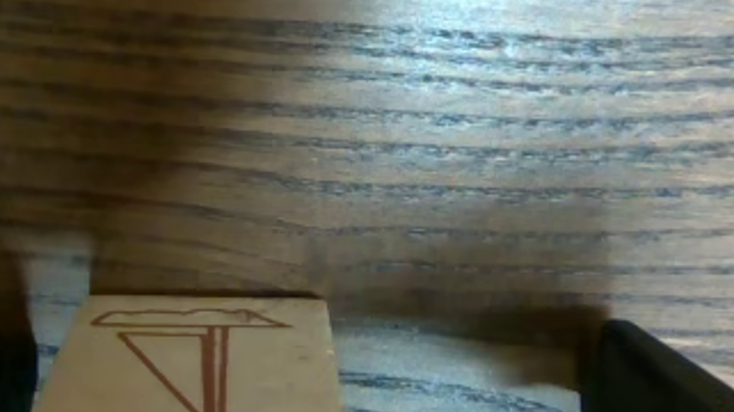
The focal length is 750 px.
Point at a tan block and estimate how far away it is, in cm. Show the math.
Pixel: (188, 410)
Opposite edges: (40, 402), (339, 402)
Size in the image = 339 - 40 = 299 px
Physical size ≈ 3.0 cm
Distance = focal length · physical size / size in the image = 750 · 3.0 / 299 = 7.5 cm
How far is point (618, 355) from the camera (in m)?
0.086
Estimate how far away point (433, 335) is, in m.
0.097
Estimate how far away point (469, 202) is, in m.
0.092
